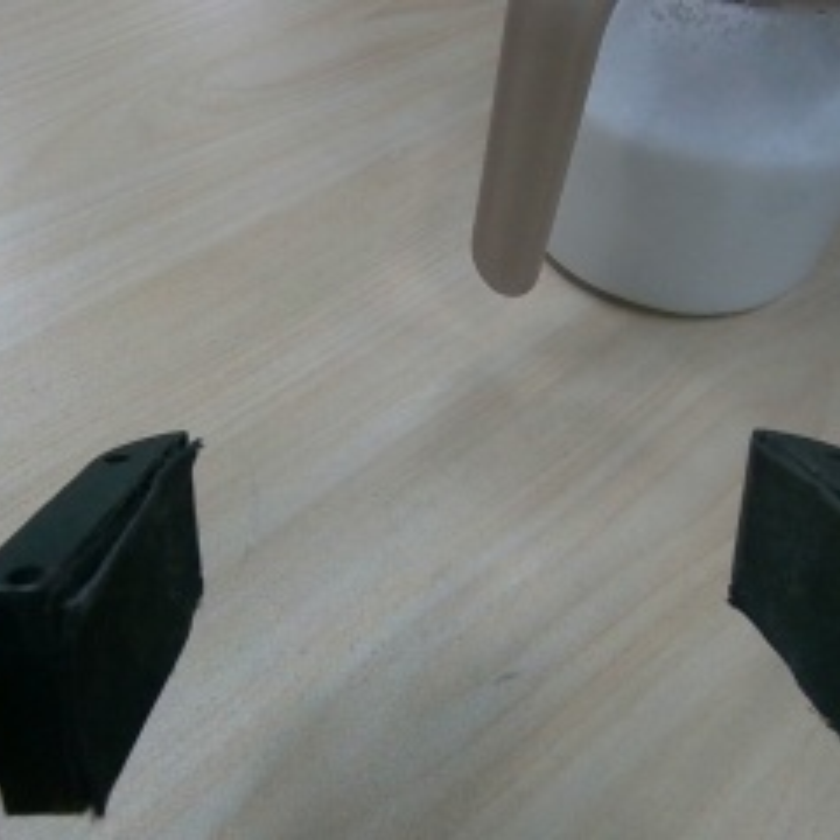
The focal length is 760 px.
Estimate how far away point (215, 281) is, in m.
0.195
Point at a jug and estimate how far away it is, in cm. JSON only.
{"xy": [712, 145], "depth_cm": 15.4}
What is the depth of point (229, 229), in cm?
20.6
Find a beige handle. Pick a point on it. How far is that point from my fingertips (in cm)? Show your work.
Where the fingertips would meet: at (474, 470), depth ≈ 11.4 cm
Beige handle: at (519, 190), depth ≈ 14.4 cm
Forward = object depth - fingertip depth = 14.4 - 11.4 = 3.0 cm
Right of the fingertips ≈ 1.1 cm
Down from the fingertips ≈ -5.1 cm
Total distance = √(forward² + right² + down²) = √(3.0² + 1.1² + (-5.1)²) = 6.0 cm
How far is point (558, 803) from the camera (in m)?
0.124
